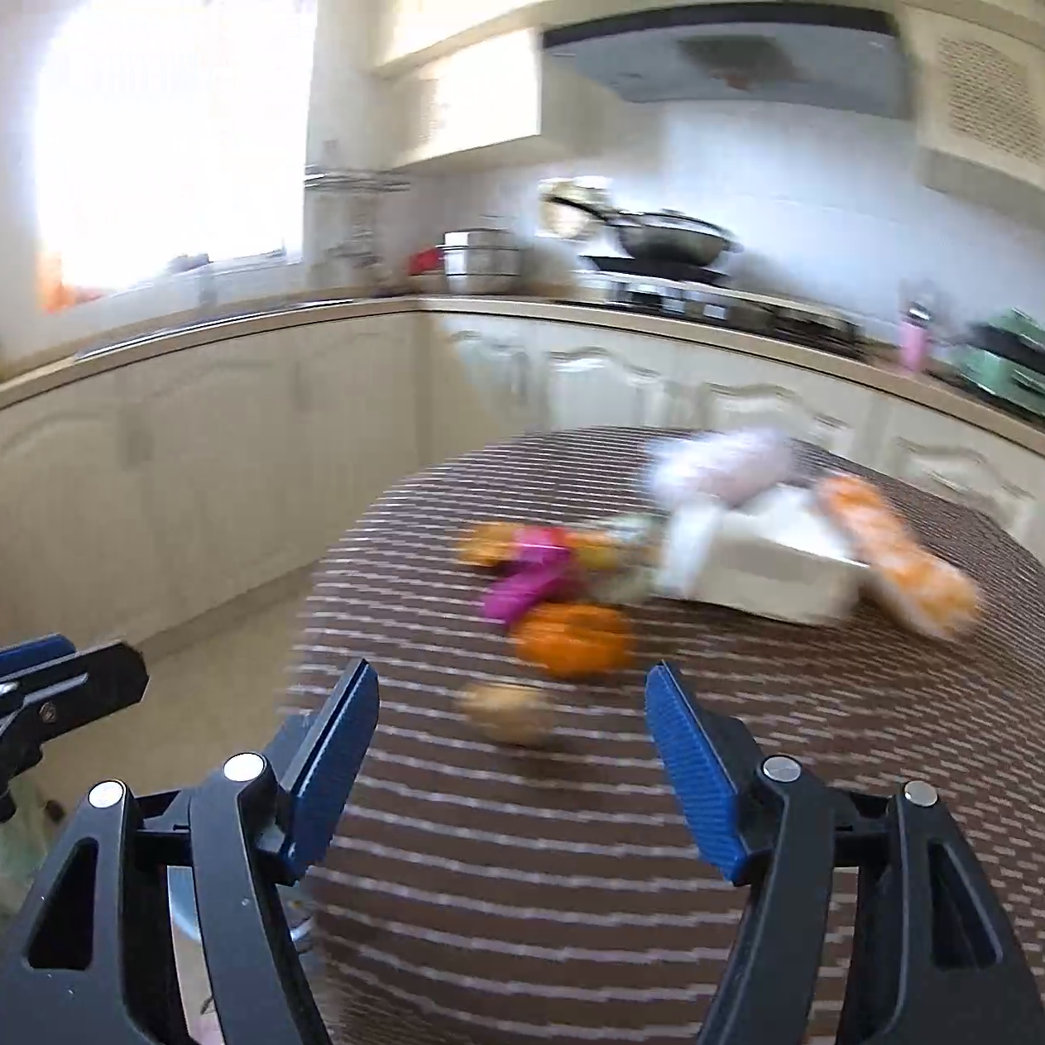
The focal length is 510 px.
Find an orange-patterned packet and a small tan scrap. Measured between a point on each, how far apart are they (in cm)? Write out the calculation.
Orange-patterned packet: at (900, 555), depth ≈ 20.7 cm
Small tan scrap: at (511, 711), depth ≈ 16.0 cm
Gap across the image ≈ 20.7 cm
Depth gap = 20.7 - 16.0 = 4.7 cm
Distance = sqrt(gap across the image^2 + depth gap^2) = sqrt(20.7^2 + 4.7^2) = 21.2 cm
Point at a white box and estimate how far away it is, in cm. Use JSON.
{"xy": [768, 567], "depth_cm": 20.2}
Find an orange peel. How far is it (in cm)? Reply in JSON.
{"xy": [573, 634], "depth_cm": 19.2}
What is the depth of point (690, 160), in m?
1.15
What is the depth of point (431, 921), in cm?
10.5
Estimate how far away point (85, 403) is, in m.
0.76
